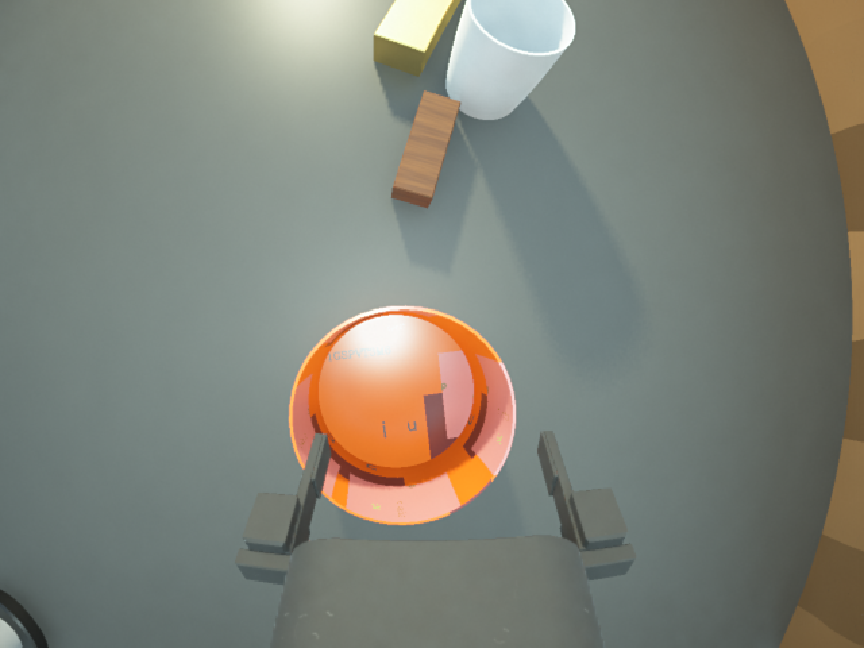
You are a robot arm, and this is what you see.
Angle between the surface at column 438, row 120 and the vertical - 90 deg
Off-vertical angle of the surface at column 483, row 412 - 4 deg
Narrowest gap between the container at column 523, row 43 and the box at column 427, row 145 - 0.5 centimetres
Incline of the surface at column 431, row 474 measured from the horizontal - 86 deg
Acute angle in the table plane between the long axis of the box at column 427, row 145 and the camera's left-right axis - 75 deg
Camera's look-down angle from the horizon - 82 deg
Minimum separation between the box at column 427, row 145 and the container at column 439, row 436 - 6.2 centimetres
